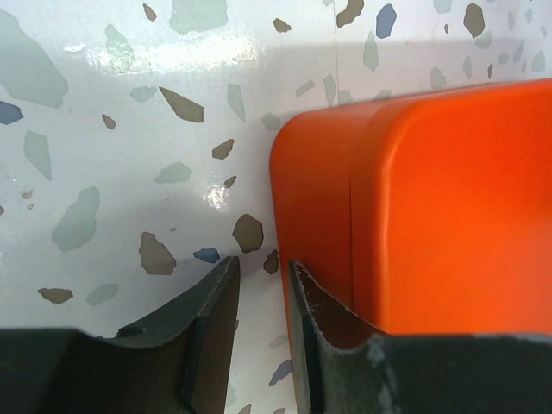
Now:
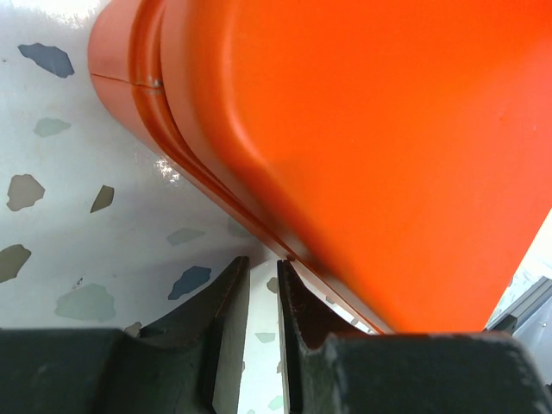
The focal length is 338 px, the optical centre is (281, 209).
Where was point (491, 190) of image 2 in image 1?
[510, 309]
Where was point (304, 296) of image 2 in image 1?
on the gripper
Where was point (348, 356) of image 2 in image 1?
on the gripper
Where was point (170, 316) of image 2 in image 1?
on the gripper
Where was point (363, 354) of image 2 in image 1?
on the gripper
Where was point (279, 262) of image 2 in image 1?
on the gripper
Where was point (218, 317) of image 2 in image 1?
on the gripper
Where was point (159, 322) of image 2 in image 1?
on the gripper
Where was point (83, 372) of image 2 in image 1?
on the gripper
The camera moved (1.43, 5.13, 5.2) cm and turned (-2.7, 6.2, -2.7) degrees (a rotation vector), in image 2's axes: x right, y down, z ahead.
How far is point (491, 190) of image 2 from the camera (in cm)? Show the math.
Same point in image 1: (510, 309)
Lens distortion: small
Corrected for the turn = (510, 309) rotated by (2.7, -6.2, 2.7) degrees = (454, 295)
Disparity in y = 295 − 190 = 105 px
Pixels from centre = 295 − 209 = 86 px
Depth = (focal length × move down − pixels from centre × move ahead) ÷ disparity = (338 × 5.13 − 86 × 5.2) ÷ 105 = (1733.94 − 447.2) ÷ 105 = 1286.74 ÷ 105 = 12.3 cm
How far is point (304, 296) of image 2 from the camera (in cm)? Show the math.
Same point in image 1: it moves with the camera, so can't triangulate
Depth ≈ 9.7 cm
